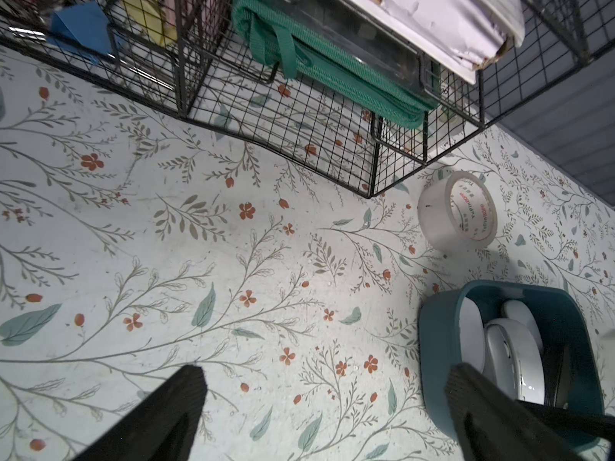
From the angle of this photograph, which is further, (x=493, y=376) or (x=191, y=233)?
(x=493, y=376)

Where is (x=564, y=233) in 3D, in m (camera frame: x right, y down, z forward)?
(0.500, 0.005, 0.471)

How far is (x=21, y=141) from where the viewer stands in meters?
0.210

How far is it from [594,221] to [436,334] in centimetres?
57.2

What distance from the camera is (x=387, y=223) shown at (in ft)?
1.050

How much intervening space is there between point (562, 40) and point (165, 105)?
0.962ft

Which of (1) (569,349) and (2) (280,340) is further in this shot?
(1) (569,349)

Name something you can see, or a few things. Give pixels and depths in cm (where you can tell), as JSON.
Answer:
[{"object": "mouse", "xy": [512, 358], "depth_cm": 29.9}, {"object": "tape roll", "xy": [457, 212]}, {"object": "tub", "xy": [432, 358], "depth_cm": 26.2}]

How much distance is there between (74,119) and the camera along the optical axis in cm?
22.6

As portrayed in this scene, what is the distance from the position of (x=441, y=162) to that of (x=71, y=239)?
43.6cm

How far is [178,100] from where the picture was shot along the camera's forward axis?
229mm

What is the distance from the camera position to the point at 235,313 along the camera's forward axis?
0.770ft

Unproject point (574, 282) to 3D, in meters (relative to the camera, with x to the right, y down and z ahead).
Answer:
(0.492, 0.089, 0.446)

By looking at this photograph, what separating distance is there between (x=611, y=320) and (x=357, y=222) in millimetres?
575

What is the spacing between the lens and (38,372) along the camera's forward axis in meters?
0.184

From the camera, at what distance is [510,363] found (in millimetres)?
297

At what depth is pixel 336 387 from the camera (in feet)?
0.824

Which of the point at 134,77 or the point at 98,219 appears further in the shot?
the point at 134,77
